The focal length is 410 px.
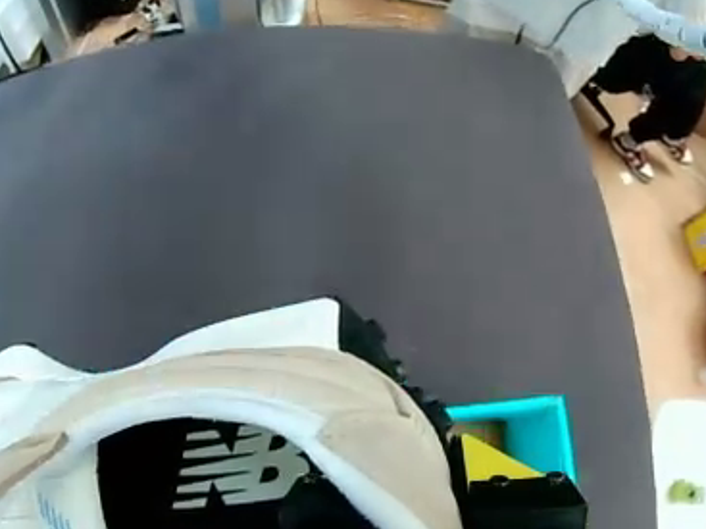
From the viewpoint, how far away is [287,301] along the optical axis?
47.2 cm

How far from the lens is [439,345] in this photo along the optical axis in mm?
460

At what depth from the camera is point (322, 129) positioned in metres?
0.565

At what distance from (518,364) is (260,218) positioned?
0.369m

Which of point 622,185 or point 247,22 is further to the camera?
point 622,185

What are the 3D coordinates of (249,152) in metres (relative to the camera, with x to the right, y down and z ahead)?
(-0.149, -0.154, 0.545)

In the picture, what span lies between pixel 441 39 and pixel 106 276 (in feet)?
2.212

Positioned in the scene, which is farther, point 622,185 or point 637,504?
point 622,185

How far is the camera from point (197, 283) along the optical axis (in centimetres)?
47.5

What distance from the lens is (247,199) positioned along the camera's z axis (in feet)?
1.701

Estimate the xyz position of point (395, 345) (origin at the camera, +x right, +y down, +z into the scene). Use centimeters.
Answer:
(4.7, 9.2, 45.8)

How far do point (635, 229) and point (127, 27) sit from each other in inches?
109.61

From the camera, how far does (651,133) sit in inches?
54.48

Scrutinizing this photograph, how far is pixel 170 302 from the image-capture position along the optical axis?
0.464 meters

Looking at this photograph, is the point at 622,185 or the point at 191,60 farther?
the point at 622,185

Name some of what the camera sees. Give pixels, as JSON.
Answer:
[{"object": "beige shoe", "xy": [191, 426]}]

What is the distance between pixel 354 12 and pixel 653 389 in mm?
2222

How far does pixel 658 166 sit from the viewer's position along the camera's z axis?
159.0cm
